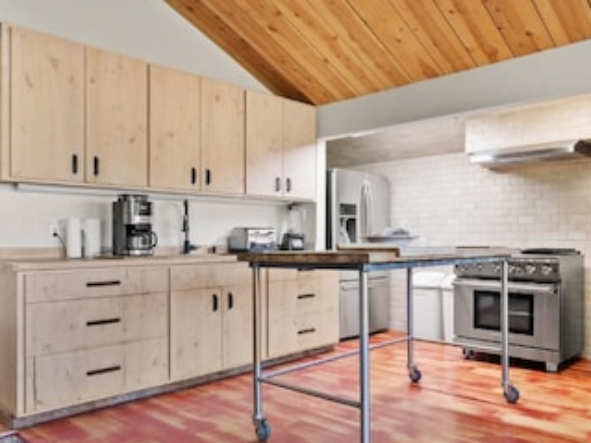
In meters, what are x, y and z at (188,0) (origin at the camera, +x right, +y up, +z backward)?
(-0.84, 1.78, -4.60)

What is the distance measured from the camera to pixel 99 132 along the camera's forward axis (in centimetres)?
386

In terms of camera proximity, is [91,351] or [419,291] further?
[419,291]

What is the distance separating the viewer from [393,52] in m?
4.28

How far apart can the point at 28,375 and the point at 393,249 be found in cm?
227

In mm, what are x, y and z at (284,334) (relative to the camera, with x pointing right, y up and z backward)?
(-79, -997, -4546)

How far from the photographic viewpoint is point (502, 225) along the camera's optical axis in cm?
544

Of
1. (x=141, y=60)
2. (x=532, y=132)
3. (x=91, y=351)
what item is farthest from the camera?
(x=532, y=132)

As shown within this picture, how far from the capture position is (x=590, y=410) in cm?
309

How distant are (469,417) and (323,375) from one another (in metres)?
1.40

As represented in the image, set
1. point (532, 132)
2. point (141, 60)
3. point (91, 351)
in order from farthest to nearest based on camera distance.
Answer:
point (532, 132), point (141, 60), point (91, 351)

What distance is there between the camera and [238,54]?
5.04m

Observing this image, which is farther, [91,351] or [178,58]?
[178,58]

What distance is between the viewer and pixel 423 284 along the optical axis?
570 centimetres

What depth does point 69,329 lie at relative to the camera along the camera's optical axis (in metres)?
3.34

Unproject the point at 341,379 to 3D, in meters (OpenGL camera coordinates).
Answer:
(0.37, -1.24, -4.00)

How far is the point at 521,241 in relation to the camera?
527cm

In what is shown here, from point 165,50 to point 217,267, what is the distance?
6.41ft

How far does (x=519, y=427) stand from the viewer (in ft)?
9.28

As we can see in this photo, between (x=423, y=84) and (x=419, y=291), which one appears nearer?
(x=423, y=84)

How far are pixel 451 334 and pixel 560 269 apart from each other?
1.49 m

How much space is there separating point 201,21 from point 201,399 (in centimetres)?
315

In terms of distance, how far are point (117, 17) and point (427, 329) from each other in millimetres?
4132
